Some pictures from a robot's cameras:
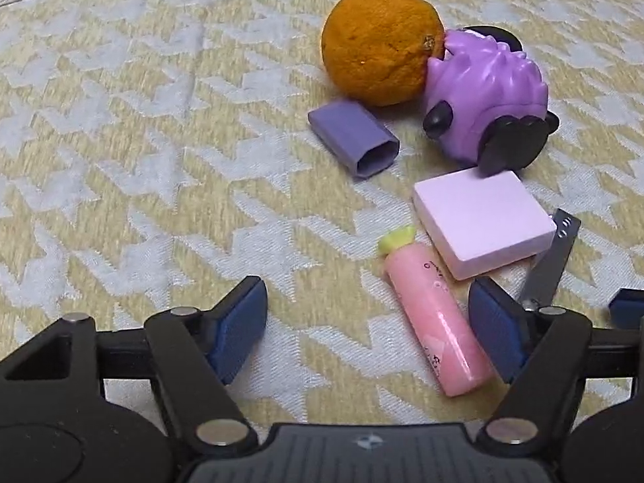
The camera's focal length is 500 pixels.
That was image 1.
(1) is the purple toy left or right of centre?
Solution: right
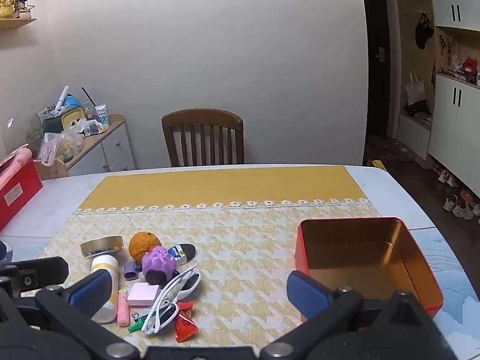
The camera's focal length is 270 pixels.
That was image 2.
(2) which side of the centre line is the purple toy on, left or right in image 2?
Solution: left
